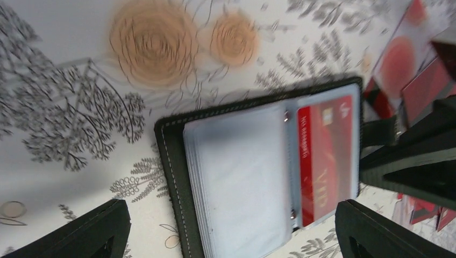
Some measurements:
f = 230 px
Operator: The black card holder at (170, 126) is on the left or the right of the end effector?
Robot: Left.
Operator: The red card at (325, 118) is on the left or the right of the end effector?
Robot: Right.
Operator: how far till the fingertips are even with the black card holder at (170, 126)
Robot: 31 millimeters.
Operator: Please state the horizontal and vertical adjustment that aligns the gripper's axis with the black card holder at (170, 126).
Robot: Left 31 millimeters, then up 25 millimeters.
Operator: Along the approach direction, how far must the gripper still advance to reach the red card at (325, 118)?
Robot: 72 millimeters.
